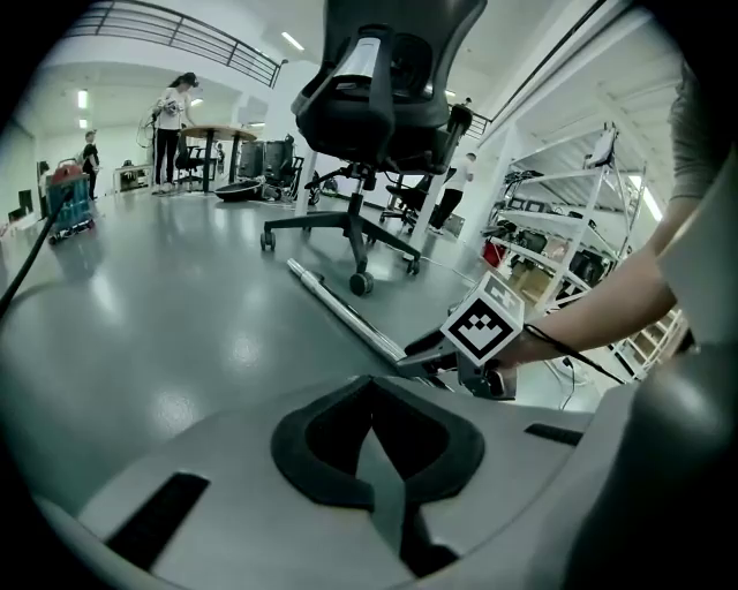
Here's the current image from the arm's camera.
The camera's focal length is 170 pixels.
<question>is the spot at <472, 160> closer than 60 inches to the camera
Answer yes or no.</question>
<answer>no</answer>
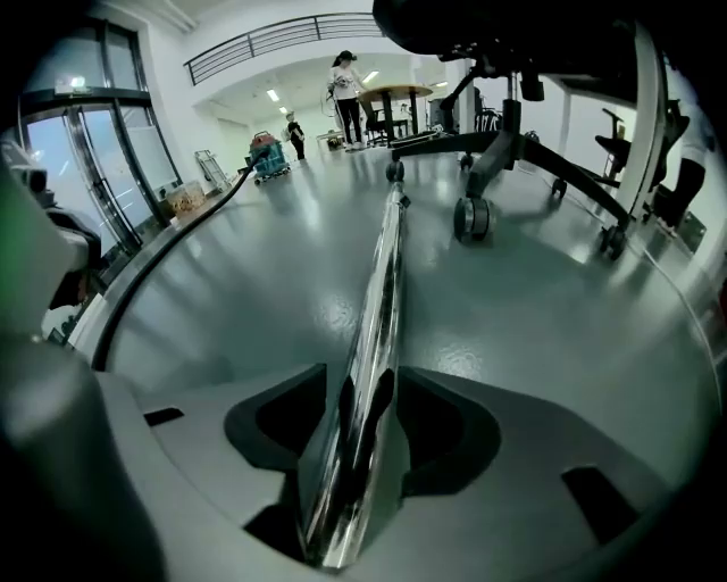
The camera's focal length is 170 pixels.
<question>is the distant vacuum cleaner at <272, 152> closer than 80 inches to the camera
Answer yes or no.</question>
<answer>yes</answer>
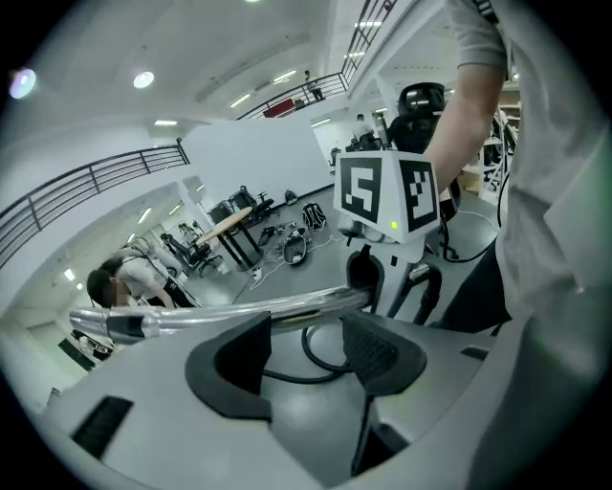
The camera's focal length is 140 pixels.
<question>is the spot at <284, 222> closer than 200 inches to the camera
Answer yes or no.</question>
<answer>yes</answer>
